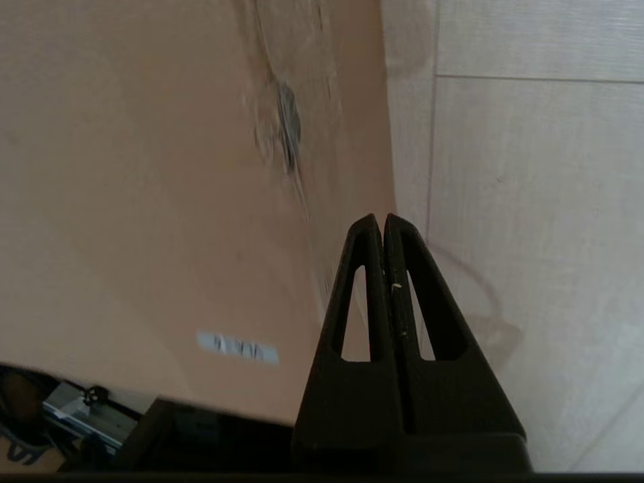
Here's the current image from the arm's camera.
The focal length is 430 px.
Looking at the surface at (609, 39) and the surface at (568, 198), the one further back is the surface at (568, 198).
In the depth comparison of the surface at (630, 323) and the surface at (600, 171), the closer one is the surface at (600, 171).
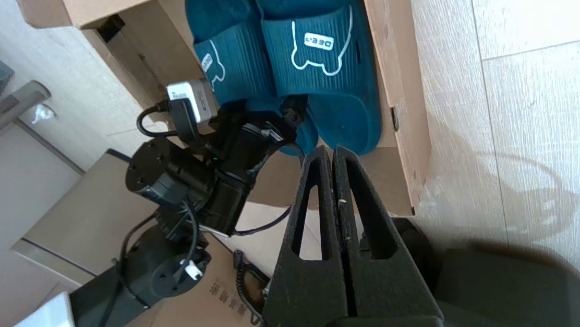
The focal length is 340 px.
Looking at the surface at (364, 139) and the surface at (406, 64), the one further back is the surface at (364, 139).
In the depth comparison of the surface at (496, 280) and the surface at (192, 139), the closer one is the surface at (192, 139).
